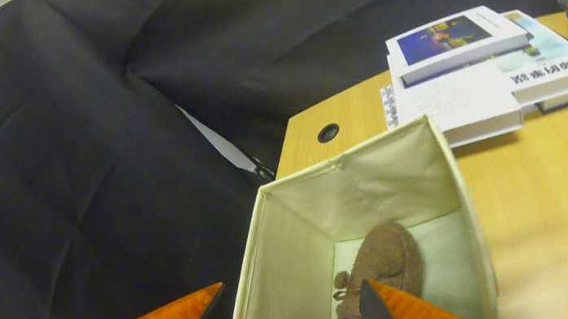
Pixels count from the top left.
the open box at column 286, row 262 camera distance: 26.3 cm
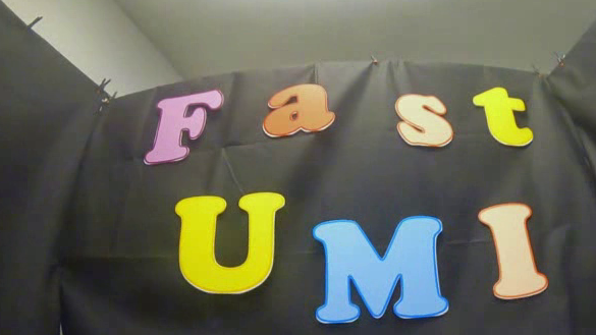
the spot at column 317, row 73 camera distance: 123.3 cm
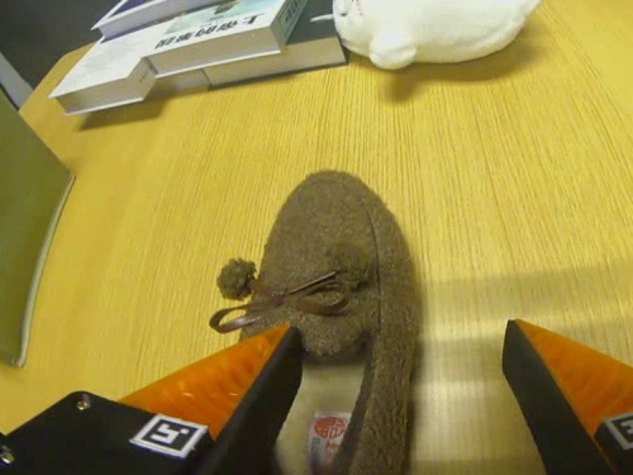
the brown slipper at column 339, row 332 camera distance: 19.2 cm
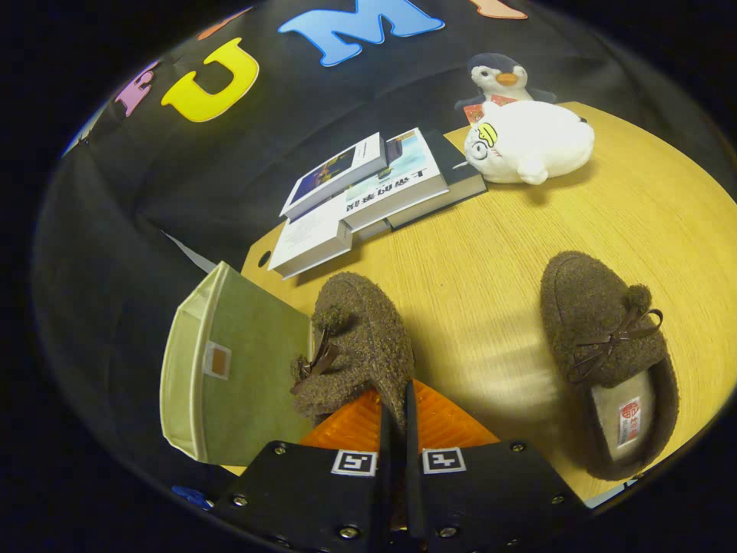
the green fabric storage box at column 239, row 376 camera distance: 22.4 cm
